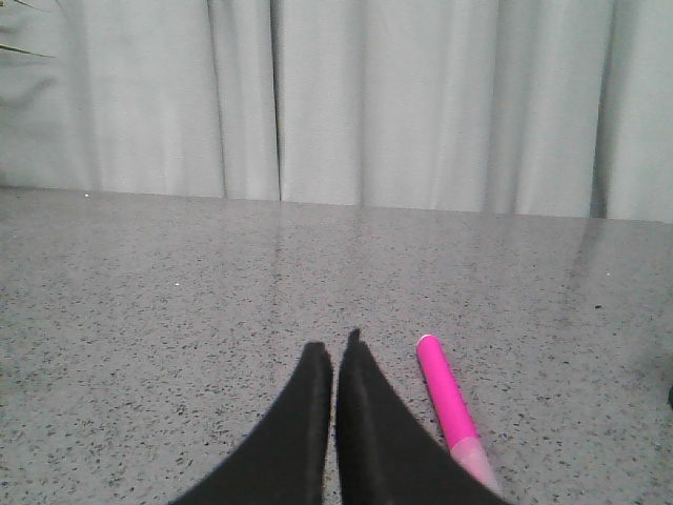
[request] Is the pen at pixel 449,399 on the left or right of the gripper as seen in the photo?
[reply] right
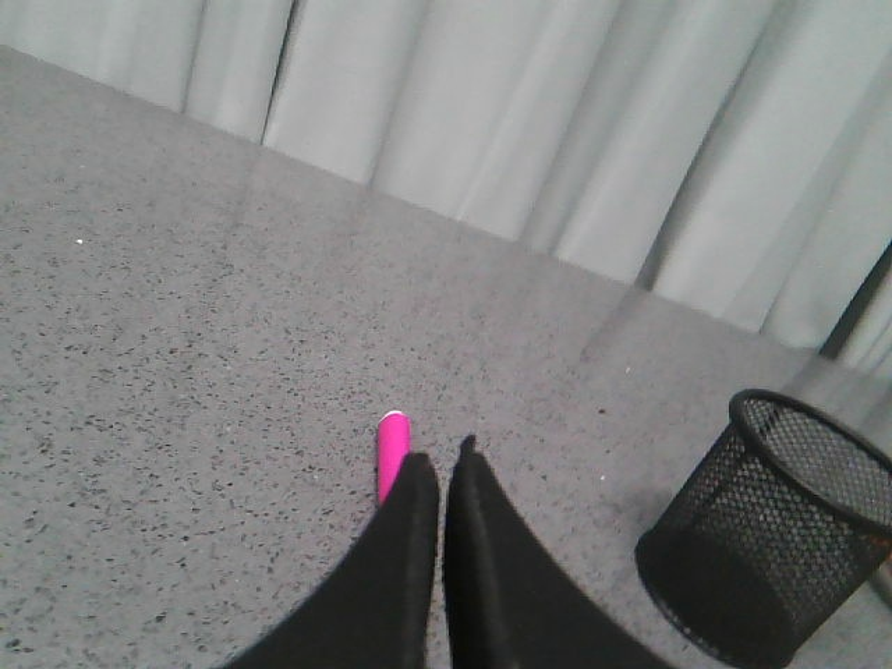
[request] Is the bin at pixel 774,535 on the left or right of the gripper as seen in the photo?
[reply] right
